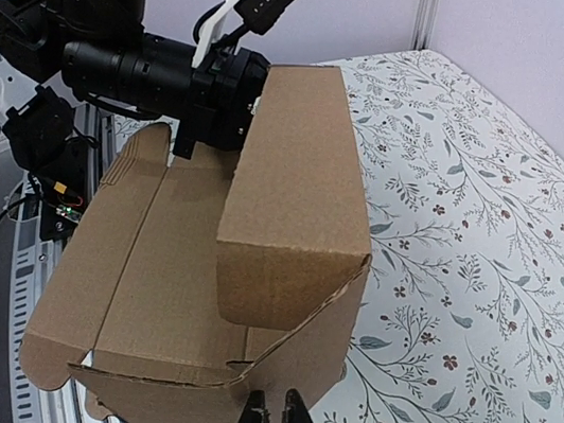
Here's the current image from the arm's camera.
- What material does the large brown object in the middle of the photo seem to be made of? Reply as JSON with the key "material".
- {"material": "cardboard"}
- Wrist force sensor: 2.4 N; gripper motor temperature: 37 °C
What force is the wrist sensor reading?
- The wrist force sensor is reading 2.4 N.
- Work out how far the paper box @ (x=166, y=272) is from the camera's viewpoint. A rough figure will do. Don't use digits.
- Twenty-two centimetres.
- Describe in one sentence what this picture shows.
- A black robot arm is beside an open brown box on a white surface patterned with leaves and small flowers.
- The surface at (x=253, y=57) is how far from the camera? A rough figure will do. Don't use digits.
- Twenty-four centimetres.
